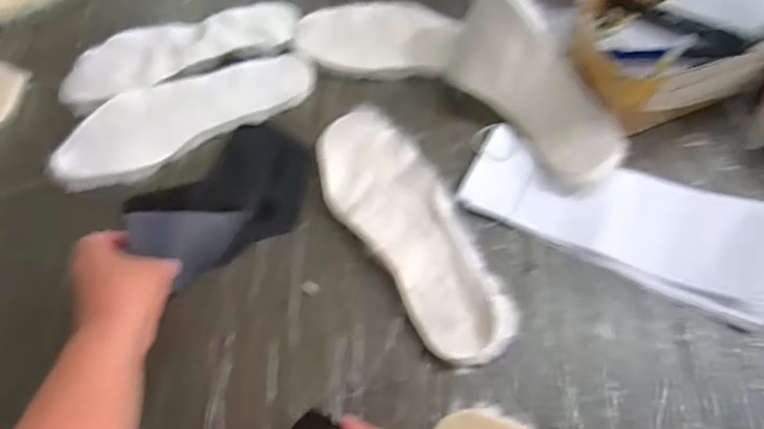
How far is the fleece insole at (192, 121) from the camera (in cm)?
60.5
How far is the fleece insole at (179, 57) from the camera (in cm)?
64.4
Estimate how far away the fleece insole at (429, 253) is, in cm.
52.1
